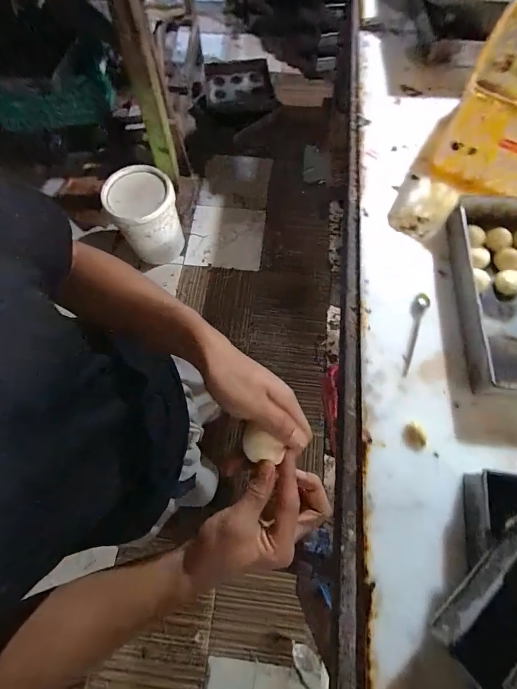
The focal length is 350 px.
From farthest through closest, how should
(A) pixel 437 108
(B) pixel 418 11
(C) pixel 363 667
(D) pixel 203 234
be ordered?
1. (D) pixel 203 234
2. (B) pixel 418 11
3. (A) pixel 437 108
4. (C) pixel 363 667

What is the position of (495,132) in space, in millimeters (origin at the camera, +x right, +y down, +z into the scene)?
(465, -417, 682)

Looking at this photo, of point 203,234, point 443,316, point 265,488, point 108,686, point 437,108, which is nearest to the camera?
point 265,488

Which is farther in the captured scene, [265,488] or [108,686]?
[108,686]

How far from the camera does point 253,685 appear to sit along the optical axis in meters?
1.22

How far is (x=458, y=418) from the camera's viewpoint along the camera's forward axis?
2.005 feet

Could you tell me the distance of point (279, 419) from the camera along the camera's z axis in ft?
1.06

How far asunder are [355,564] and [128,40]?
1958 millimetres

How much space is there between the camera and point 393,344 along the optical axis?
2.198 feet

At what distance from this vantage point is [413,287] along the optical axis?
71.0 centimetres

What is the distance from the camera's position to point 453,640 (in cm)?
39.7

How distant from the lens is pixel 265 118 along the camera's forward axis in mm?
2021

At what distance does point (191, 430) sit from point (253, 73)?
246.2 centimetres

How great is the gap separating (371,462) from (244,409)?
36.7 cm

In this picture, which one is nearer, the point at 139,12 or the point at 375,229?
the point at 375,229

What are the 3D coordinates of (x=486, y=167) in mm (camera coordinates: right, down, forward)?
(483, -376, 736)

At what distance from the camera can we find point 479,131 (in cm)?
69.8

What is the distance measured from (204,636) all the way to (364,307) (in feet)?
4.32

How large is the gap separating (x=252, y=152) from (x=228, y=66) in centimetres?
54.1

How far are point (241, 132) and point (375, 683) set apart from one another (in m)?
2.45

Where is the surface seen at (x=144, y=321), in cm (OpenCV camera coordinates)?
(-12.4, -2.5, 38.0)

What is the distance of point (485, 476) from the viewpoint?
522mm

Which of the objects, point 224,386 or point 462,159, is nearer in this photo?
point 224,386
